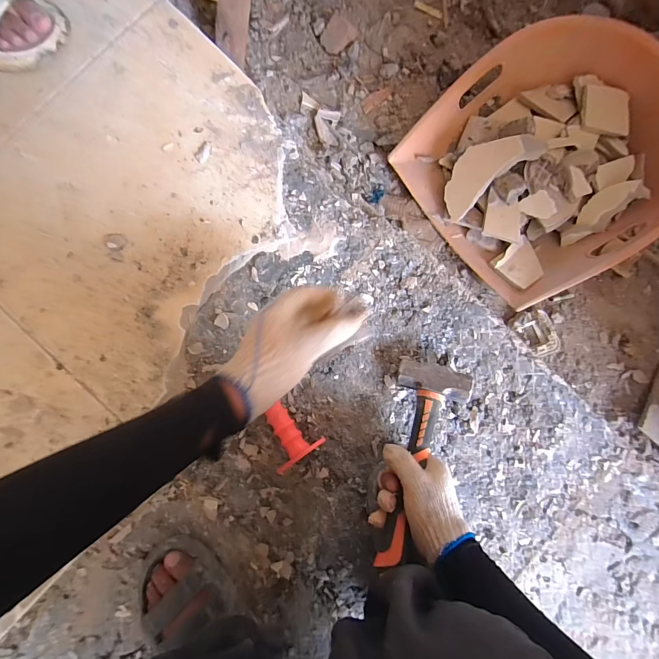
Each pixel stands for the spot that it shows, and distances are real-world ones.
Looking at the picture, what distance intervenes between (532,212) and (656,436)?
45.8 centimetres

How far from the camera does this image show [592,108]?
604mm

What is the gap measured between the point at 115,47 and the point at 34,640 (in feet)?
2.918

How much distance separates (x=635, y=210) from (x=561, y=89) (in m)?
0.260

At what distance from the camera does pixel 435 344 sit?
1.781ft

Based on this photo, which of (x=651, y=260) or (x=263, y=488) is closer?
(x=263, y=488)

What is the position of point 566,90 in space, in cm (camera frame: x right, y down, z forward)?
(42.9, -43.3, 62.6)

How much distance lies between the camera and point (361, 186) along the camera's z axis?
65.1 centimetres

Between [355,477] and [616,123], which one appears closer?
[355,477]

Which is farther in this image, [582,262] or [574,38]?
[574,38]

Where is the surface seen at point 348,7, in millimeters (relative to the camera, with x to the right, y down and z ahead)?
(39, -646, 693)

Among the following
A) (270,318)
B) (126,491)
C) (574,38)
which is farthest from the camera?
(574,38)

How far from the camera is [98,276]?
0.517m

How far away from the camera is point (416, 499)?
41.2 centimetres

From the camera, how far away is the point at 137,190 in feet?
1.728

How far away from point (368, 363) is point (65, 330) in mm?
457

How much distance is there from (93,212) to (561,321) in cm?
80.9

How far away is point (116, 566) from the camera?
1.664ft

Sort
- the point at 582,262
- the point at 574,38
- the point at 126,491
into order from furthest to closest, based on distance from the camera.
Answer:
the point at 574,38
the point at 582,262
the point at 126,491

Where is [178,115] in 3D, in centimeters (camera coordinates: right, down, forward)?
(-23.3, -33.2, 53.5)

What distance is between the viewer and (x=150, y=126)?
1.740ft

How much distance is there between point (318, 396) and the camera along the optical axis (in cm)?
53.1

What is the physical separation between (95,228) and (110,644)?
60.7cm
